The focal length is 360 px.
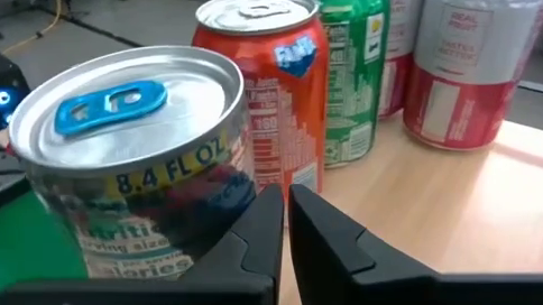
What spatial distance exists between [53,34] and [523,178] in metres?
3.720

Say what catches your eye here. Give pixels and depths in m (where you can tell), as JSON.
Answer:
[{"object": "green can", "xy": [348, 54], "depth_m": 0.194}, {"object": "slim can", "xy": [181, 223]}, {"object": "red-and-white can", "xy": [471, 48], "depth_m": 0.210}, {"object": "orange can", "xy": [264, 89], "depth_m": 0.148}]

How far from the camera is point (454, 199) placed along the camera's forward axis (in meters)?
0.232

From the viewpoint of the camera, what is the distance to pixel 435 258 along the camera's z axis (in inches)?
7.91

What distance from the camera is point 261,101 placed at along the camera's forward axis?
15.2 cm

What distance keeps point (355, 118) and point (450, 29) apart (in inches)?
2.90

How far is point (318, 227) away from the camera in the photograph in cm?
7.7

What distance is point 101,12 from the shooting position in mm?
3449

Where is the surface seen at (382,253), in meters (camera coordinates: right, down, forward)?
(0.020, 0.018, 0.066)

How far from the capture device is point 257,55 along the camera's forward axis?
14.2 cm

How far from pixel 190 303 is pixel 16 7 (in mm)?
4479

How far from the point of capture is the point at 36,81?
2.488 meters

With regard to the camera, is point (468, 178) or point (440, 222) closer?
point (440, 222)

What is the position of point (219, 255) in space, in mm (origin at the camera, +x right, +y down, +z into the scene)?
(-9, 18, 65)

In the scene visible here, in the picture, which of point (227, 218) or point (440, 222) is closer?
point (227, 218)

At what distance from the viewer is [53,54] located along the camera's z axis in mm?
2809

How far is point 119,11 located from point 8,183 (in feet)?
11.548

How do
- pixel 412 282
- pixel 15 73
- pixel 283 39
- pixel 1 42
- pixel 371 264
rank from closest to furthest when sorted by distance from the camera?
pixel 412 282, pixel 371 264, pixel 283 39, pixel 15 73, pixel 1 42
